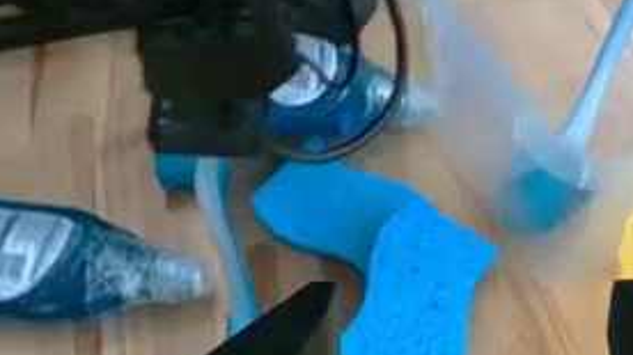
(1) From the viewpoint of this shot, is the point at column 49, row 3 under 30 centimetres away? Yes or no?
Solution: No
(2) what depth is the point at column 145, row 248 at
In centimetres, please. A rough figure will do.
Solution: 44 centimetres
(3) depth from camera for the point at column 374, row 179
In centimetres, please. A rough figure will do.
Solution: 47 centimetres
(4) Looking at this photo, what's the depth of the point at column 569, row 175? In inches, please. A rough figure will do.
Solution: 12 inches
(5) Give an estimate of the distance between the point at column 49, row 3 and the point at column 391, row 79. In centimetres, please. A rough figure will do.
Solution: 26 centimetres
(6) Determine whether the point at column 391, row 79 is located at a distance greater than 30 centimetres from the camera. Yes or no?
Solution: Yes
